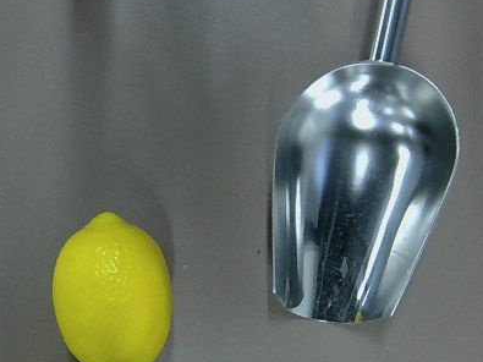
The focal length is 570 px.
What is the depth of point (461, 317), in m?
0.340
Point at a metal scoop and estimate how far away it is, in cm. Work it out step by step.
Location: (367, 140)
Endpoints: (294, 104), (455, 166)
Span in pixels = √((455 - 294)² + (166 - 104)²) = 173 px
Physical span ≈ 9.3 cm
Depth = focal length × physical span / span in pixels = 570 × 9.3 / 173 = 30.6 cm
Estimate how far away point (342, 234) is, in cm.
32.3
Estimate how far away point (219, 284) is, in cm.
34.6
